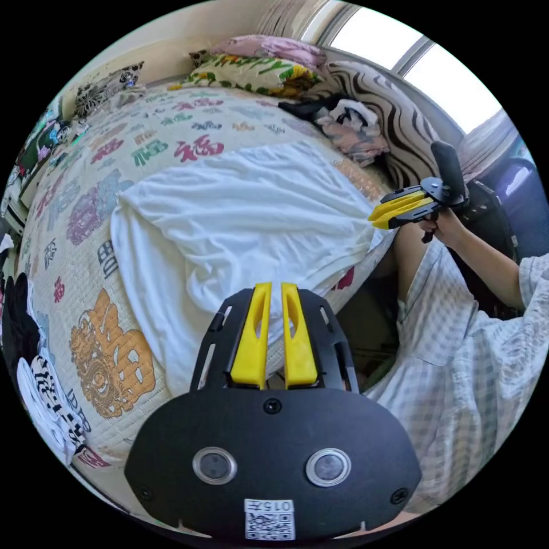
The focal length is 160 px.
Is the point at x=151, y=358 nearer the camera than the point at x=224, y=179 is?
Yes.
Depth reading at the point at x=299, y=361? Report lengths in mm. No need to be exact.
About 67mm.
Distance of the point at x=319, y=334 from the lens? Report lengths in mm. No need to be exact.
About 79mm.
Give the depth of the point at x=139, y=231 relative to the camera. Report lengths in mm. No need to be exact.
About 188mm.
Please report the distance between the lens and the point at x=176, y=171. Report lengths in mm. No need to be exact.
About 234mm.
